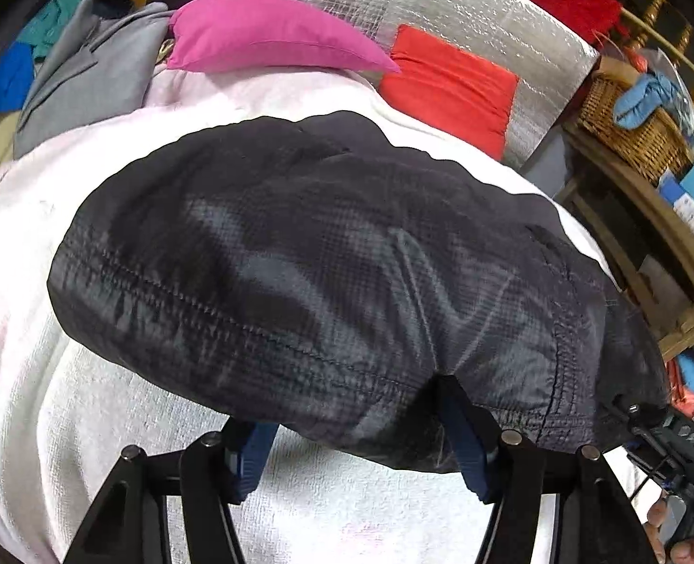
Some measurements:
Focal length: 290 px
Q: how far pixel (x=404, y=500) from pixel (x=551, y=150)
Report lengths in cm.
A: 122.1 cm
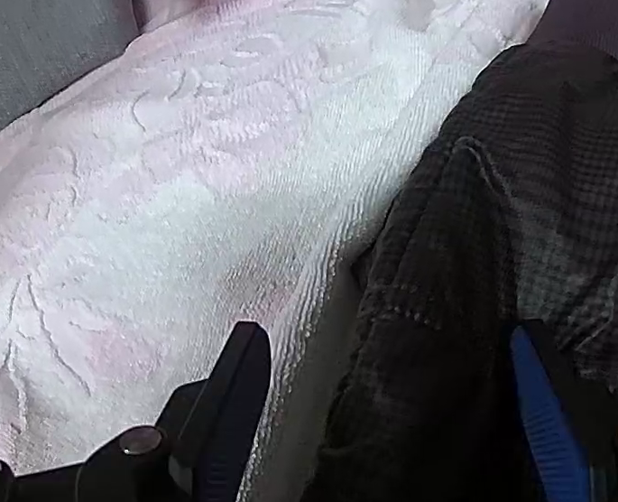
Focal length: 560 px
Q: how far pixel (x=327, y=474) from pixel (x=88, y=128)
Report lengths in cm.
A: 29.3 cm
